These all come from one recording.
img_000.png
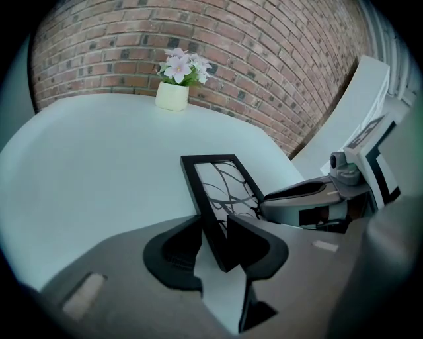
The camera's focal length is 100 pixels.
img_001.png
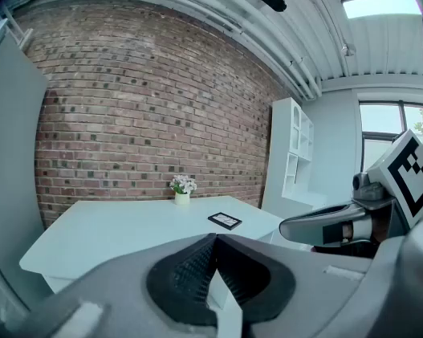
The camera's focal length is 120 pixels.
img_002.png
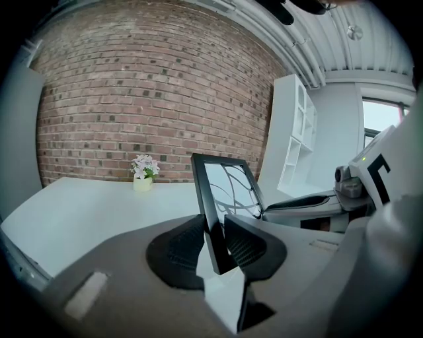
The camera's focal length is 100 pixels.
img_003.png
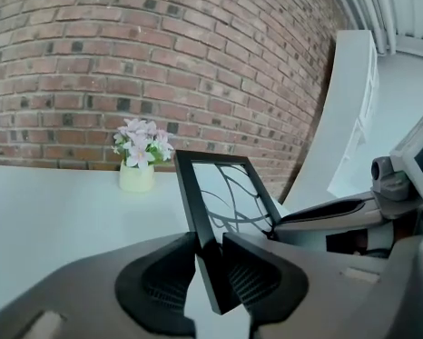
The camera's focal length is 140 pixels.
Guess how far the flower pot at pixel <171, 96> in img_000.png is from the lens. 24.5 cm.
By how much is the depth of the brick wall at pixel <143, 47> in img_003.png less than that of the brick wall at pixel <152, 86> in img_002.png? 15.7 cm.
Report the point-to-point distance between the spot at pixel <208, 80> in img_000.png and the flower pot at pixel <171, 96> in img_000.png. 20.7 cm.
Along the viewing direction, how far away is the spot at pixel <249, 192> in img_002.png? 15.1 cm.
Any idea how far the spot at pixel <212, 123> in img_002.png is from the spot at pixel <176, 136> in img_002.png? 27.7 cm.
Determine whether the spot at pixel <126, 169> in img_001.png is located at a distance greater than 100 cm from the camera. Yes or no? No.
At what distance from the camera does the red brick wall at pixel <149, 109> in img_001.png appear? 72.7 cm.
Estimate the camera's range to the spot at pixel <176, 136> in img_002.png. 62.3 cm.
